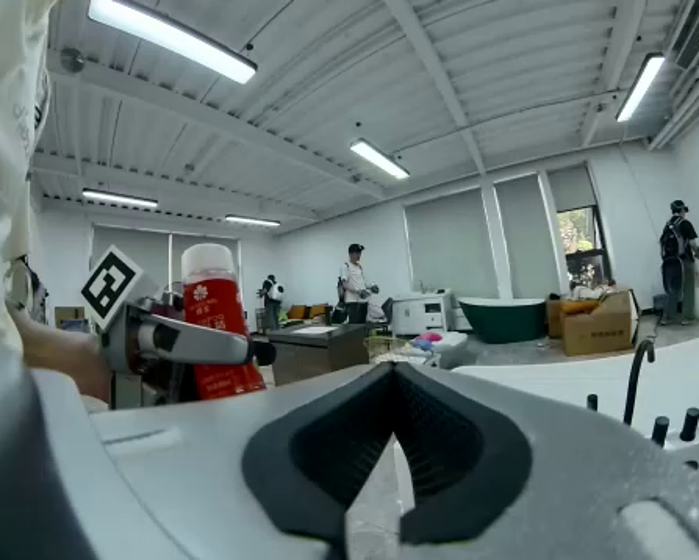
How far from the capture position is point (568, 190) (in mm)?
2508

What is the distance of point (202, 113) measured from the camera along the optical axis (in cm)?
175.2

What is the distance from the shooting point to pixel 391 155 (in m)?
2.853

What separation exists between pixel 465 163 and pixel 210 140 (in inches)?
140.44

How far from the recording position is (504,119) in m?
2.025

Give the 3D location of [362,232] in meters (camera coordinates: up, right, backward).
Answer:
(0.970, 0.242, -4.773)

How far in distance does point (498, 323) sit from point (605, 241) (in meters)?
2.134

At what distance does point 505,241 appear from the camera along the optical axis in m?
3.193

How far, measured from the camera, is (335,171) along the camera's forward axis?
3.146 m

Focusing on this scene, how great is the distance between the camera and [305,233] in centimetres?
577.9

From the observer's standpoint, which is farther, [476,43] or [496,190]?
[496,190]

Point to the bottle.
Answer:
(215, 321)

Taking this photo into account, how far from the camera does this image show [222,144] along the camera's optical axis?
247.8cm

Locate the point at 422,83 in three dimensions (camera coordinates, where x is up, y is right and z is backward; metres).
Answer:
(1.773, 0.600, -1.648)

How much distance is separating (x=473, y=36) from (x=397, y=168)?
5.599 ft

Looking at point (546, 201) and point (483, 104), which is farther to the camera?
point (546, 201)

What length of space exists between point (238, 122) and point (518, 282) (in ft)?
13.978

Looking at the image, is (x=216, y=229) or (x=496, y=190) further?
(x=216, y=229)
